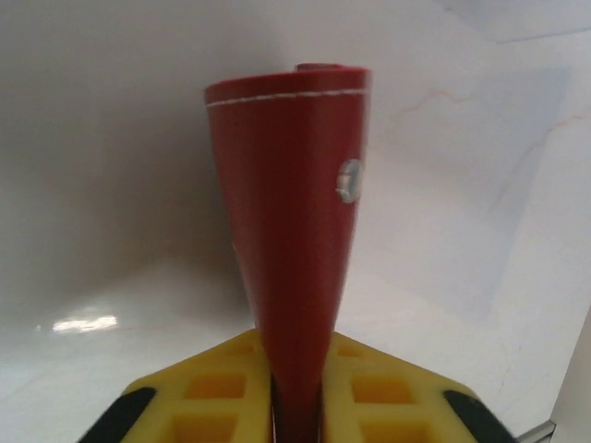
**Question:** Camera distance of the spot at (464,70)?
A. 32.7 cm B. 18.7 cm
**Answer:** B

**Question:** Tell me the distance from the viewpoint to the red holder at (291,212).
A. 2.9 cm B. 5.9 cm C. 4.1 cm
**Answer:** B

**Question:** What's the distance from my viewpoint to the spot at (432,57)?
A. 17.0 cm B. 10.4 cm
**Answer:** A

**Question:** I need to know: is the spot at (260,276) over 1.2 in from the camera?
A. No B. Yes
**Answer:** B

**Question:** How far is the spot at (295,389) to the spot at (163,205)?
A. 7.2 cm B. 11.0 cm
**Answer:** A

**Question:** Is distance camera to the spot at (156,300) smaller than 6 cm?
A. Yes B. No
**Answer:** B

